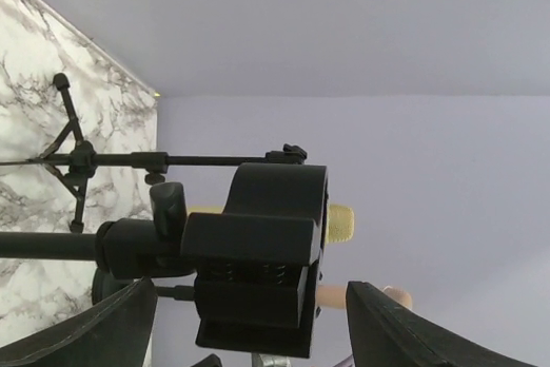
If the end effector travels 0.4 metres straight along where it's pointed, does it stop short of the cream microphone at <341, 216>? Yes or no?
No.
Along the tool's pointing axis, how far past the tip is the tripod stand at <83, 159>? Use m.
0.275 metres.
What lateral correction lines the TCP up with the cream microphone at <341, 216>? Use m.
Right 0.088 metres.
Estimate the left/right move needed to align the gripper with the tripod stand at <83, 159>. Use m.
Left 0.199 metres.
